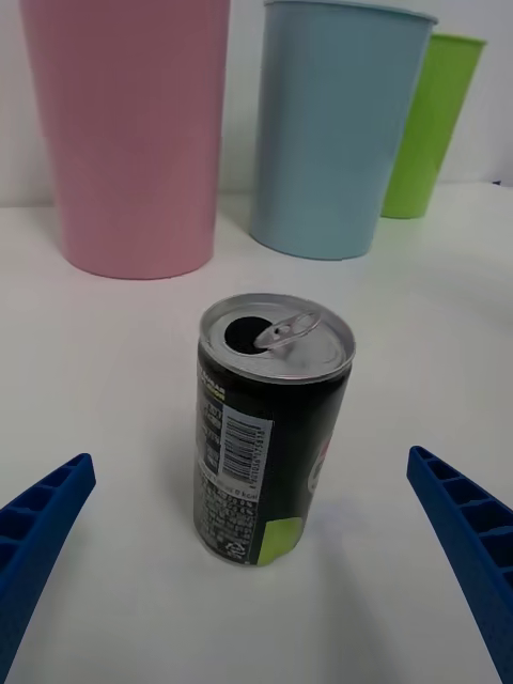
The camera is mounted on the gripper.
Find a can. Give the pixel, then the depth in cm. If it isn't there, say 'missing'. column 271, row 430, 13.0 centimetres
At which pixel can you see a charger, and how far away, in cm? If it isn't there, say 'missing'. missing
